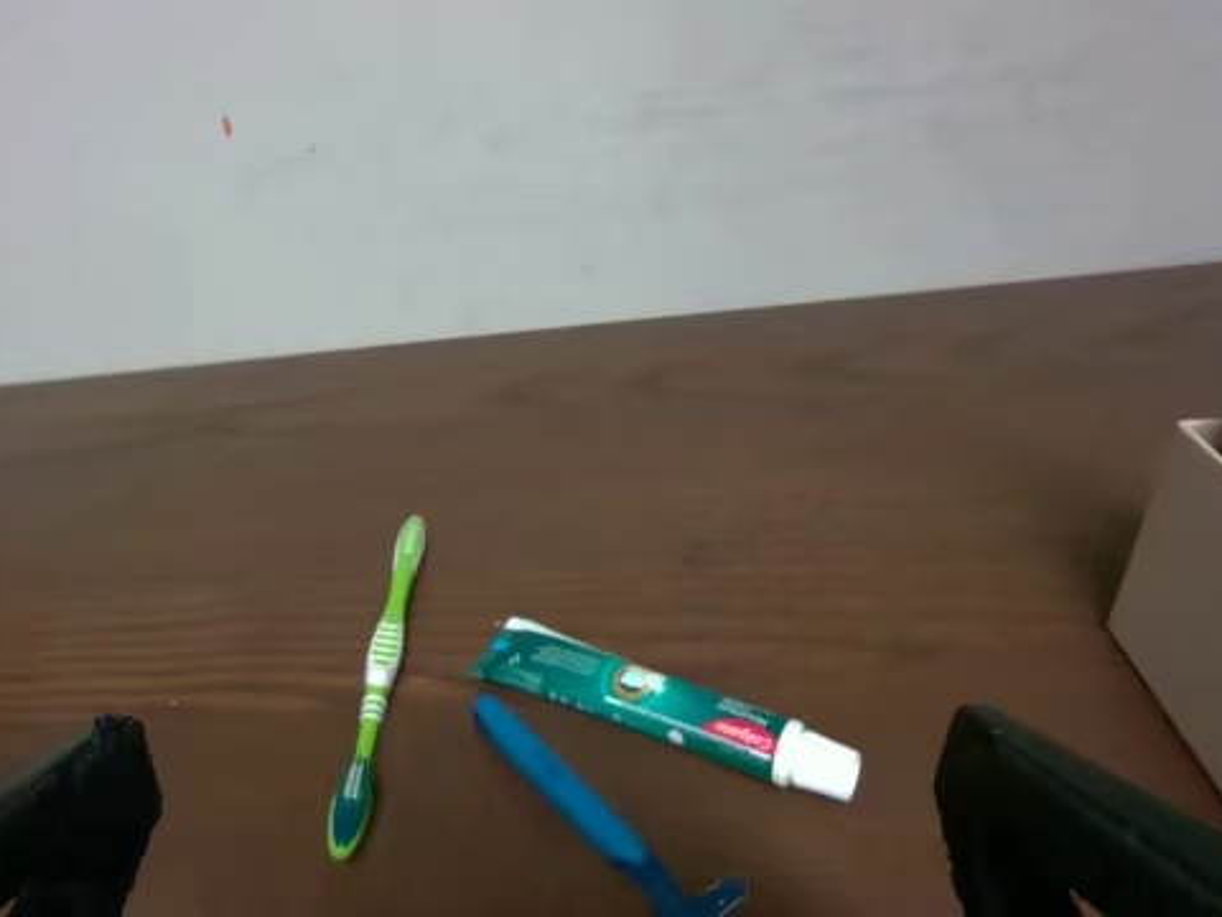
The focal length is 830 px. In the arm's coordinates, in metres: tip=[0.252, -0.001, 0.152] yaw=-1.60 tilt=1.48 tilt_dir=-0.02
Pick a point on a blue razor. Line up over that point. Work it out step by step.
Blue razor: at (523, 747)
Where the gripper would land: below the picture
Offset right in the picture ≈ -0.014 m
Offset up in the picture ≈ 0.126 m
Picture right, in the arm's axes = (cos(yaw), sin(yaw)) = (cos(-1.60), sin(-1.60)) = (-0.029, -1.000)
Picture up, in the arm's axes = (-sin(yaw), cos(yaw)) = (1.000, -0.029)
Move = offset right × picture right + offset up × picture up = -0.014 × (-0.029, -1.000) + 0.126 × (1.000, -0.029) = (0.126, 0.010) m
New position = tip + move = (0.252, -0.001) + (0.126, 0.010) = (0.378, 0.009) m
Length of the move = √(0.126² + 0.010²) = 0.126 m
Lined up to begin with (within 0.02 m)? 0.126 ≥ 0.02, so no
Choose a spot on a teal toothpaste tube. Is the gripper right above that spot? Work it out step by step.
Teal toothpaste tube: at (538, 661)
Where the gripper would land: below the picture
Offset right in the picture ≈ -0.008 m
Offset up in the picture ≈ 0.167 m
Picture right, in the arm's axes = (cos(yaw), sin(yaw)) = (cos(-1.60), sin(-1.60)) = (-0.029, -1.000)
Picture up, in the arm's axes = (-sin(yaw), cos(yaw)) = (1.000, -0.029)
Move = offset right × picture right + offset up × picture up = -0.008 × (-0.029, -1.000) + 0.167 × (1.000, -0.029) = (0.167, 0.003) m
New position = tip + move = (0.252, -0.001) + (0.167, 0.003) = (0.419, 0.002) m
Length of the move = √(0.167² + 0.003²) = 0.167 m
Lined up (within 0.02 m)? 0.167 ≥ 0.02, so no
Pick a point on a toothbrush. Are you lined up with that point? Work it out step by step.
Toothbrush: at (352, 801)
Where the gripper would land: below the picture
Offset right in the picture ≈ -0.071 m
Offset up in the picture ≈ 0.112 m
Picture right, in the arm's axes = (cos(yaw), sin(yaw)) = (cos(-1.60), sin(-1.60)) = (-0.029, -1.000)
Picture up, in the arm's axes = (-sin(yaw), cos(yaw)) = (1.000, -0.029)
Move = offset right × picture right + offset up × picture up = -0.071 × (-0.029, -1.000) + 0.112 × (1.000, -0.029) = (0.114, 0.068) m
New position = tip + move = (0.252, -0.001) + (0.114, 0.068) = (0.366, 0.067) m
Length of the move = √(0.114² + 0.068²) = 0.133 m
Lined up (within 0.02 m)? 0.133 ≥ 0.02, so no
